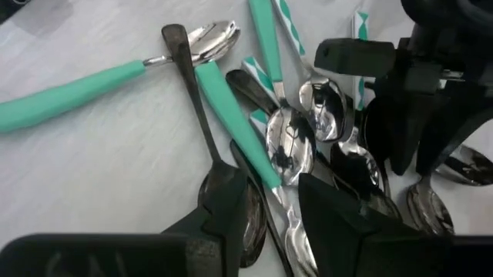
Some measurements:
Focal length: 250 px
1. left or right of the gripper, the silver spoon at (x=466, y=168)?
right
2. What advance is still needed to bring the fingertips level with the silver spoon at (x=466, y=168)?
86 millimetres
